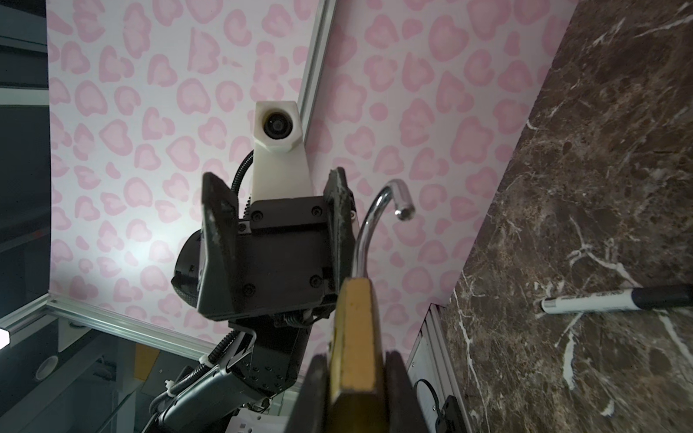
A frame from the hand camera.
pixel (x=532, y=194) vs pixel (x=545, y=329) nearer camera: pixel (x=545, y=329)
viewer distance to pixel (x=313, y=365) (millimetres): 87
depth order pixel (x=687, y=134) vs pixel (x=524, y=38) - farther: pixel (x=524, y=38)
distance pixel (x=687, y=134) to pixel (x=446, y=119) (millimetres): 364
